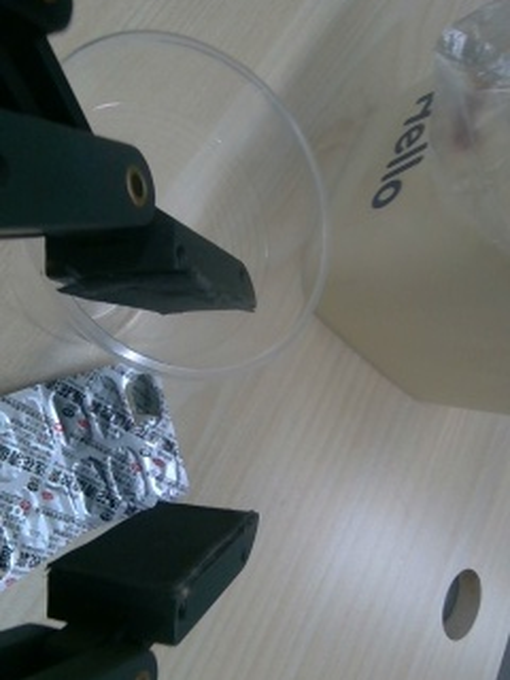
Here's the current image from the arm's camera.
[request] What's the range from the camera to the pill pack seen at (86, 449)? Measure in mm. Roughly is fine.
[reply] ~160 millimetres
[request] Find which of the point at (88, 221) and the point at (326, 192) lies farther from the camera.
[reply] the point at (326, 192)
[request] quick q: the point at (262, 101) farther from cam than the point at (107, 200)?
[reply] yes
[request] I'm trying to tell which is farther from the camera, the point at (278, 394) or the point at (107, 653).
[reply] the point at (278, 394)
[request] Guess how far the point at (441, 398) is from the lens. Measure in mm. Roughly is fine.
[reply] ~261 millimetres
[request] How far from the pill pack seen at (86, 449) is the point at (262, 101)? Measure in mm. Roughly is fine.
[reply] ~175 millimetres
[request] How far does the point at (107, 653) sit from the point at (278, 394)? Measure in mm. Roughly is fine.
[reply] ~166 millimetres
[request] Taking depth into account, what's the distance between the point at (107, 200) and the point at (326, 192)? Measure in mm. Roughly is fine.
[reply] ~197 millimetres
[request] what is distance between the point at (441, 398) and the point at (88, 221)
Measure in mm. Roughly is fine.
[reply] ~244 millimetres
